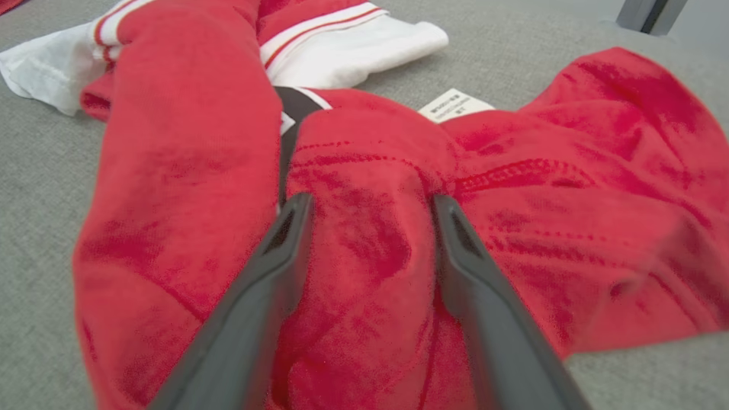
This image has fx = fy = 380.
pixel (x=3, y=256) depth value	13.4 cm
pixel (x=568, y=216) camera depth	9.9 cm
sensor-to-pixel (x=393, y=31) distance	18.8 cm
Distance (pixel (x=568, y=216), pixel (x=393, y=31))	13.5 cm
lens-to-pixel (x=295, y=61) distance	17.1 cm
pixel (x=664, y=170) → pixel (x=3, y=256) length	23.7 cm
